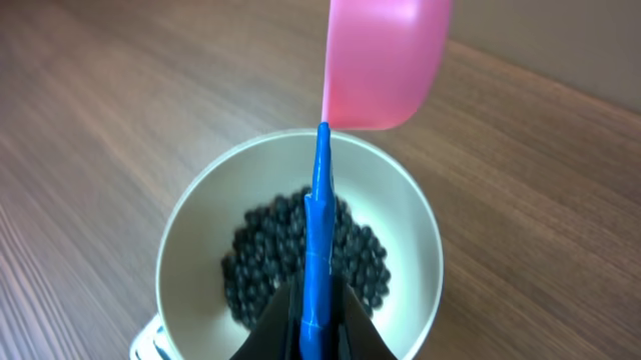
The point at (317, 193) appears at a camera distance of 0.093 metres.
The camera sees the point at (614, 291) at a depth of 0.249 metres.
The depth at the point at (113, 25) is 0.505 metres.
As far as I can tell, the point at (356, 140) is 0.219 metres from the camera.
The point at (482, 141) lies at roughly 0.325 metres from the camera.
